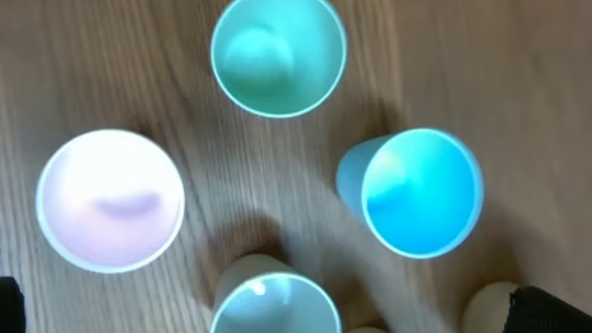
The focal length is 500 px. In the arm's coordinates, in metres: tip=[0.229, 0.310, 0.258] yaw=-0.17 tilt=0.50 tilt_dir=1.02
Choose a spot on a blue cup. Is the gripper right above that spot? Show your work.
Blue cup: at (410, 178)
Going straight down, the gripper lands at: (195, 178)
Offset right in the image ≈ 0.154 m
Offset up in the image ≈ 0.001 m
Image right, in the arm's axes = (cos(yaw), sin(yaw)) = (cos(-0.17), sin(-0.17)) = (0.986, -0.169)
Image up, in the arm's axes = (-sin(yaw), cos(yaw)) = (0.169, 0.986)
Move = offset right · image right + offset up · image up = 0.154 · (0.986, -0.169) + 0.001 · (0.169, 0.986) = (0.152, -0.025) m
Target = tip + move = (0.229, 0.310) + (0.152, -0.025) = (0.381, 0.285) m
Distance to move = √(0.152² + (-0.025)²) = 0.154 m
Lined up (within 0.02 m)? 0.154 ≥ 0.02, so no
